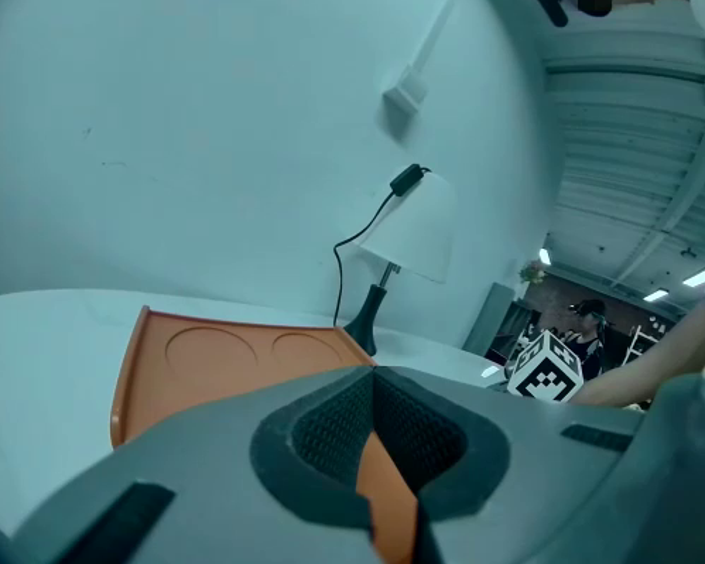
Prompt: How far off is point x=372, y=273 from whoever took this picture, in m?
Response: It's roughly 0.559 meters from the lens.

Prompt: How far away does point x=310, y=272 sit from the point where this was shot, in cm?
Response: Estimated at 46.6 centimeters.

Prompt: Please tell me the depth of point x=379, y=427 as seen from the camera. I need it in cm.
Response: Roughly 9.7 centimeters.

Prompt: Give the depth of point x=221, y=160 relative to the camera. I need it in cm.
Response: About 29.7 centimeters from the camera.

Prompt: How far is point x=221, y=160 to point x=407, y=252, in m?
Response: Roughly 0.344 meters.

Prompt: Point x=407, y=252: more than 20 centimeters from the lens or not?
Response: yes

